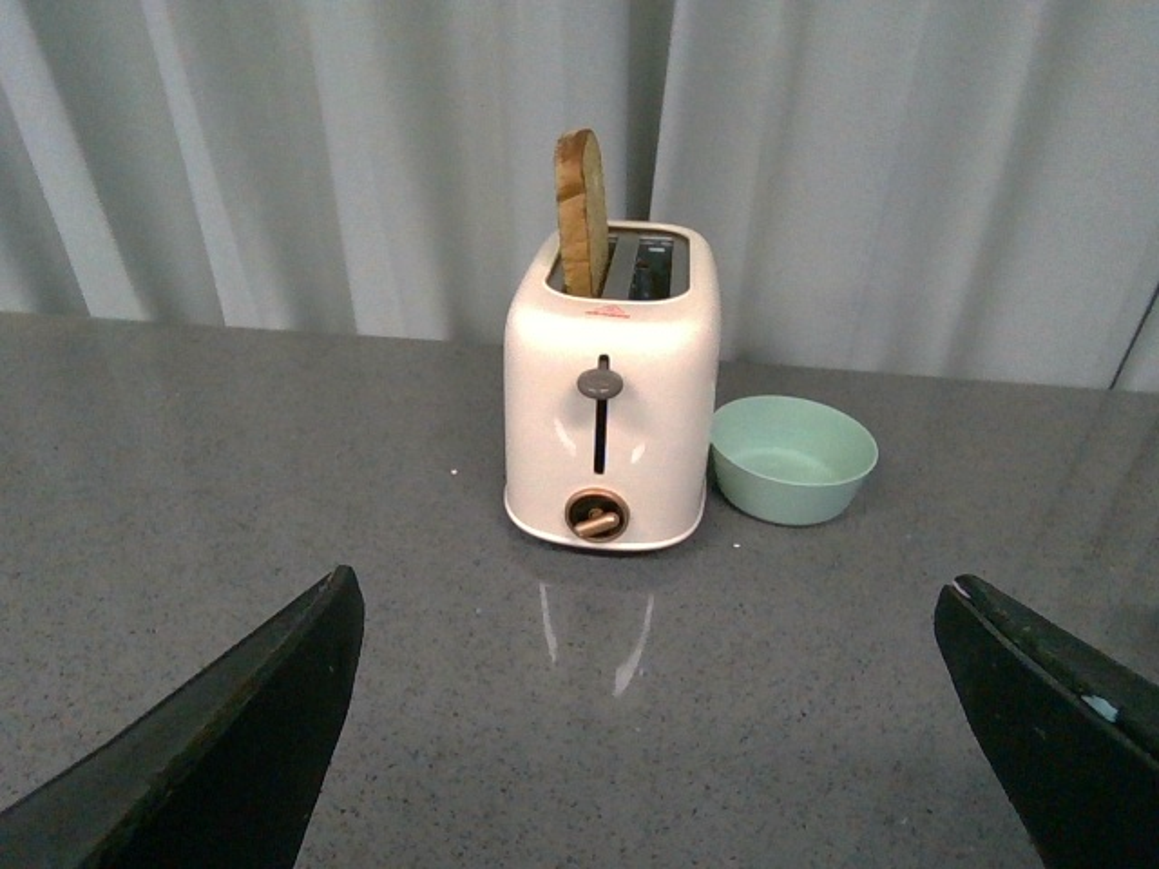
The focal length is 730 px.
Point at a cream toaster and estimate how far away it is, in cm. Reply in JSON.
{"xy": [609, 375], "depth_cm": 37.4}
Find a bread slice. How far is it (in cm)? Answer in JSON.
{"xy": [582, 207], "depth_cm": 41.2}
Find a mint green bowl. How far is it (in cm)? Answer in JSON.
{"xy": [794, 460], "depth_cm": 56.5}
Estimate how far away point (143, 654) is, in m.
0.397
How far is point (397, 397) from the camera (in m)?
0.656
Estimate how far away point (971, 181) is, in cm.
60.9
